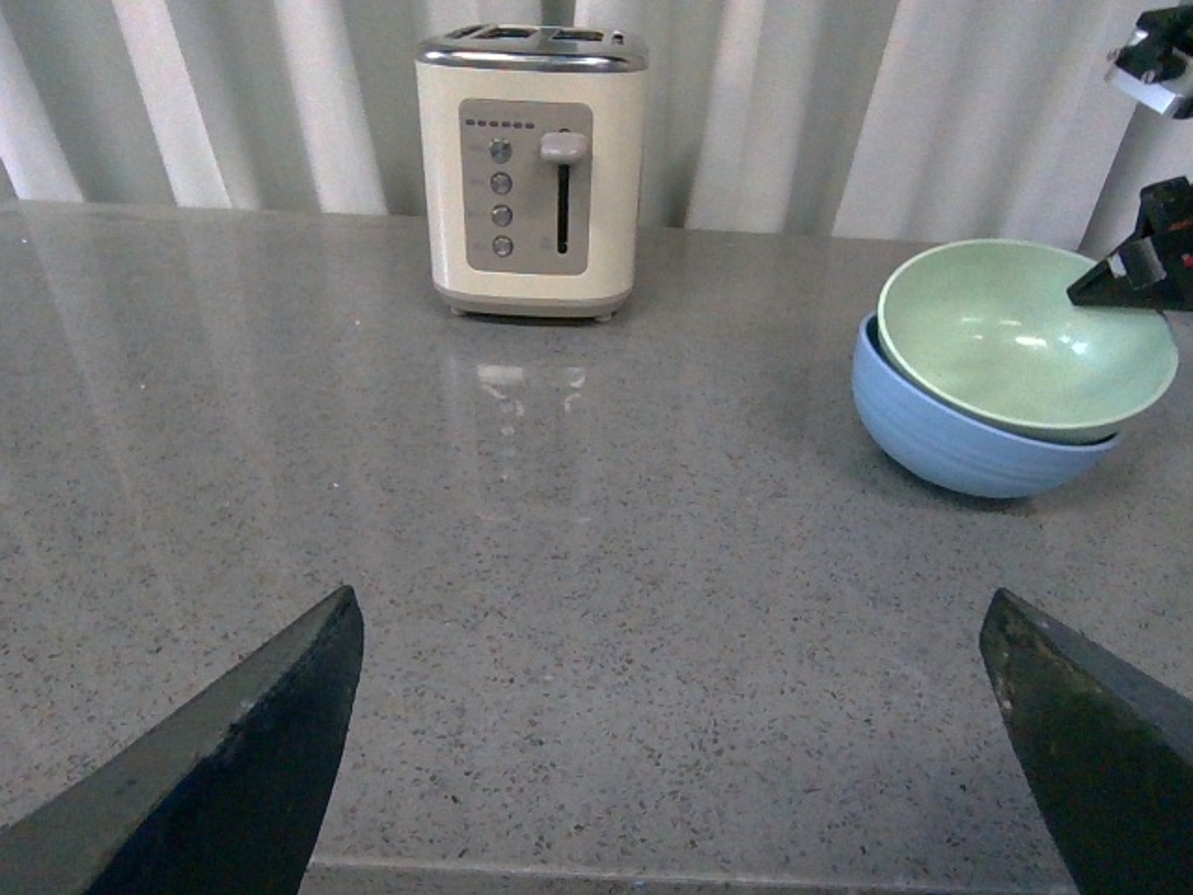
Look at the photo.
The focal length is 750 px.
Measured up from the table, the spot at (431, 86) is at 16.3 cm.
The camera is 21.8 cm above the table.
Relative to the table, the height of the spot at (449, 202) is 9.2 cm.
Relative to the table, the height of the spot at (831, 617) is 0.0 cm.
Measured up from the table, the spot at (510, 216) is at 8.6 cm.
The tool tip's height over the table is 14.6 cm.
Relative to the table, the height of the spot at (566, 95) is 16.2 cm.
